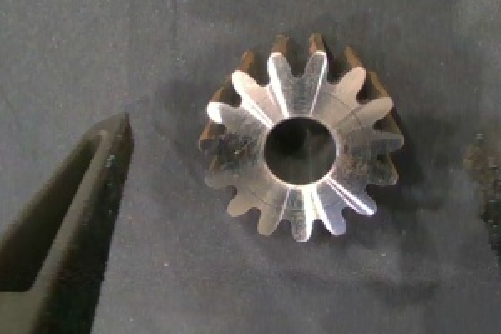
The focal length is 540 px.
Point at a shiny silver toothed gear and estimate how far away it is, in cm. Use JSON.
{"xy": [348, 104], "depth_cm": 11.0}
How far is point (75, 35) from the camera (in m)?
0.132
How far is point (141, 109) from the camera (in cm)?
13.7
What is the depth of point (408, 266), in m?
0.147
